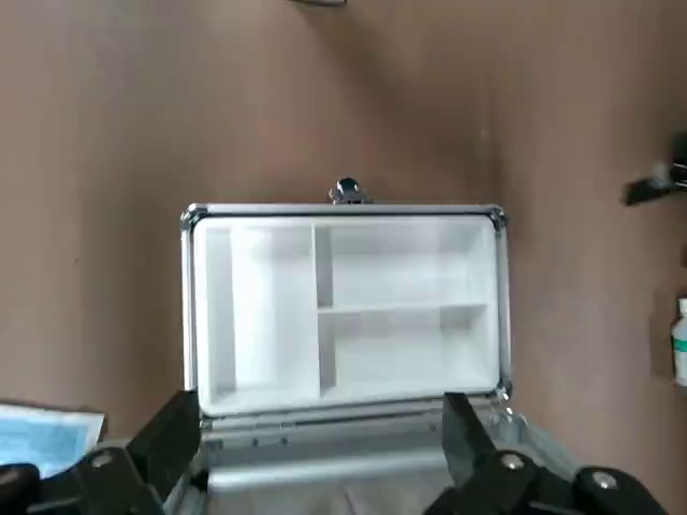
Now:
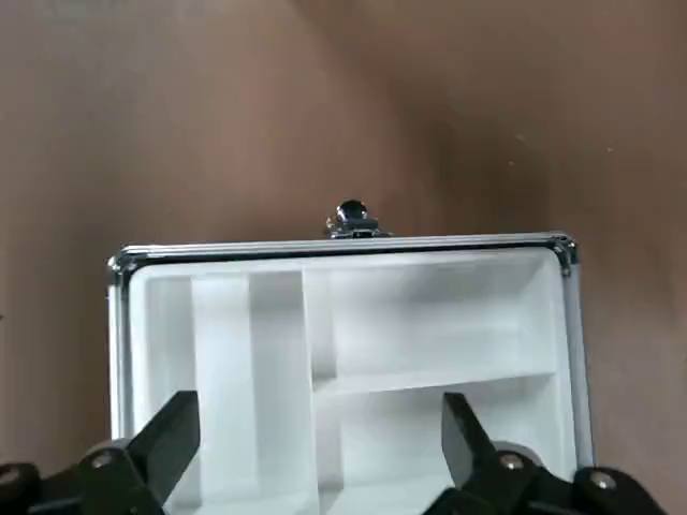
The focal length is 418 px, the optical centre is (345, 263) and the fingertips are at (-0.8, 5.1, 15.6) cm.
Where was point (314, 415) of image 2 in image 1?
[318, 331]
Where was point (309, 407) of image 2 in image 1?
[316, 324]
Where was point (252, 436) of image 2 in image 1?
[274, 347]
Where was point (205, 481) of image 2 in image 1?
[238, 373]
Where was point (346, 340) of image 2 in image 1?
[341, 279]
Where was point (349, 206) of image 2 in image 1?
[345, 182]
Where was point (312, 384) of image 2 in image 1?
[317, 308]
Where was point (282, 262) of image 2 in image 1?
[298, 219]
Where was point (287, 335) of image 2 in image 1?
[299, 273]
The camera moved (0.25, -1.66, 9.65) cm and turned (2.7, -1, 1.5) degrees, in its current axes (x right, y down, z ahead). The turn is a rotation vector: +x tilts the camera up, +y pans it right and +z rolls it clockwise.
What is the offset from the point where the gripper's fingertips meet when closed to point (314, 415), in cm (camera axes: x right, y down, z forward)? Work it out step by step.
Match in image 1: (318, 331)
Lens distortion: small
Without the rotation = (318, 331) rotated by (-2.7, 1, -1.5) degrees = (327, 352)
Shift in y = 352 − 415 = -63 px
Pixels from centre = 352 − 263 = 89 px
Depth = (focal length × move down − pixels from centre × move ahead) ÷ shift = (418 × (-1.66) − 89 × 9.65) ÷ (-63) = (-693.88 − 858.85) ÷ (-63) = -1552.73 ÷ (-63) = 24.6 cm
Right of the camera = (x − centre x) × depth ÷ focal length = (314 − 345) × 24.6 ÷ 418 = -1.8 cm
Down from the camera = (y − centre y) × depth ÷ focal length = (415 − 263) × 24.6 ÷ 418 = 8.9 cm
Offset = (right, down, depth) − fingertips = (-1.8, 8.9, 24.6) − (-0.8, 5.1, 15.6) = (-1.0, 3.8, 9.0) cm
Between the fingers? no
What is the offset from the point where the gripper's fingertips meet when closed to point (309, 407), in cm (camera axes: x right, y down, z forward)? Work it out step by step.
Match in image 1: (316, 324)
Lens distortion: small
Without the rotation = (316, 324) rotated by (-2.7, 1, -1.5) degrees = (325, 345)
Shift in y = 345 − 407 = -62 px
Pixels from centre = 345 − 263 = 82 px
Depth = (focal length × move down − pixels from centre × move ahead) ÷ shift = (418 × (-1.66) − 82 × 9.65) ÷ (-62) = (-693.88 − 791.3) ÷ (-62) = -1485.18 ÷ (-62) = 24.0 cm
Right of the camera = (x − centre x) × depth ÷ focal length = (309 − 345) × 24.0 ÷ 418 = -2.1 cm
Down from the camera = (y − centre y) × depth ÷ focal length = (407 − 263) × 24.0 ÷ 418 = 8.3 cm
Offset = (right, down, depth) − fingertips = (-2.1, 8.3, 24.0) − (-0.8, 5.1, 15.6) = (-1.3, 3.2, 8.4) cm
Between the fingers? no
